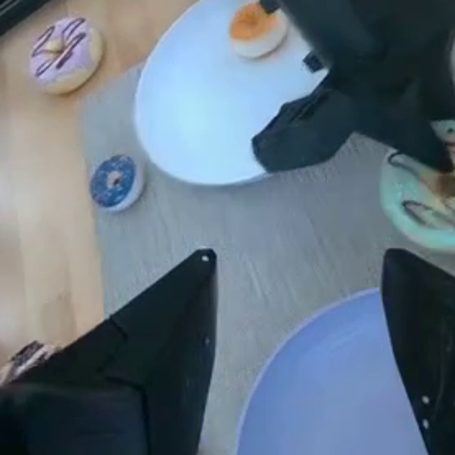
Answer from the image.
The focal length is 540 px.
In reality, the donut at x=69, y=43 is 0.08 m wide.
